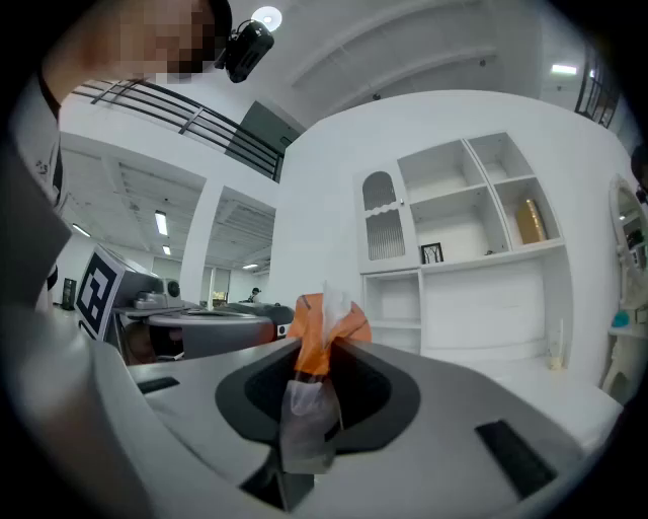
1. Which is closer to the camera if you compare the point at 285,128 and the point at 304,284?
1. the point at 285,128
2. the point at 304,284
2.
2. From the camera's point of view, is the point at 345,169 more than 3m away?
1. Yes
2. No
2.
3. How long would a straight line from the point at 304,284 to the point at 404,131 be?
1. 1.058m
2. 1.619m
2.
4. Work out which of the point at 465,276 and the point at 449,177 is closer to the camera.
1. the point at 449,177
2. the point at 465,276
2.
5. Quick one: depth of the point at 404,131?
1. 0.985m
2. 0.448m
1.
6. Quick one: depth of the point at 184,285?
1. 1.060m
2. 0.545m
1.
